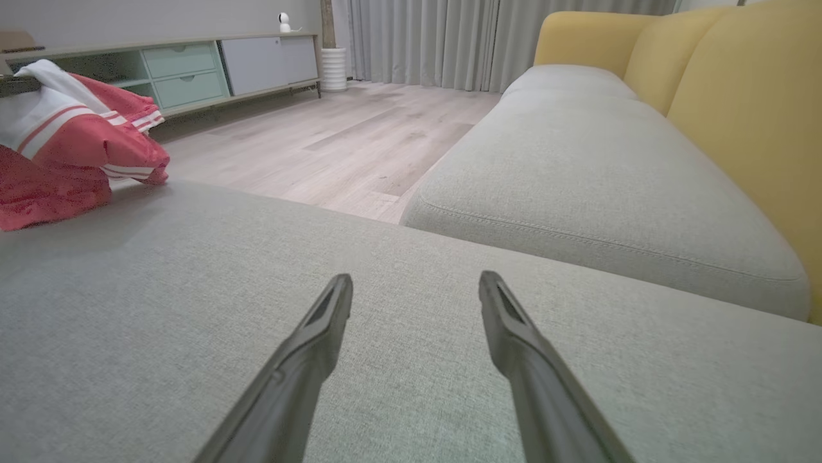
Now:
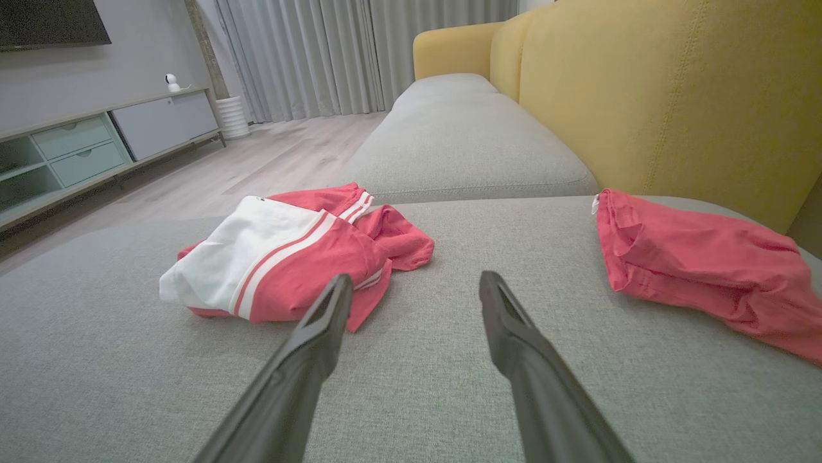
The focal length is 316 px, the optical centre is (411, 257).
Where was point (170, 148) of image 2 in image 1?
[268, 89]
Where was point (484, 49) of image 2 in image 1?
[626, 43]
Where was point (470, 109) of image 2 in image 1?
[614, 118]
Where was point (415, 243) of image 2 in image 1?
hidden
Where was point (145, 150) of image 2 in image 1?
[243, 87]
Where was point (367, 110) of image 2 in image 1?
[469, 88]
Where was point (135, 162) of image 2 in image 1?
[232, 96]
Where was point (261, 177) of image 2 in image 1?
[345, 138]
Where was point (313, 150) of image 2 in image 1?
[404, 120]
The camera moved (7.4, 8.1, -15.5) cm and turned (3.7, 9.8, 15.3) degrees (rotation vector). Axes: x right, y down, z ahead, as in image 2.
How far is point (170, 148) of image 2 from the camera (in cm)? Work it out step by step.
Match in image 1: (268, 89)
Lens distortion: small
With the camera's turn undone = (268, 89) rotated by (-3.7, -9.8, -15.3) degrees = (161, 151)
Shift in x = 161 − 170 = -9 px, too small to triangulate
Depth by eye ≈ 224.6 cm
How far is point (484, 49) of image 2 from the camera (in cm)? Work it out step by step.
Match in image 1: (626, 43)
Lens distortion: too large to triangulate
Depth by eye ≈ 238.2 cm
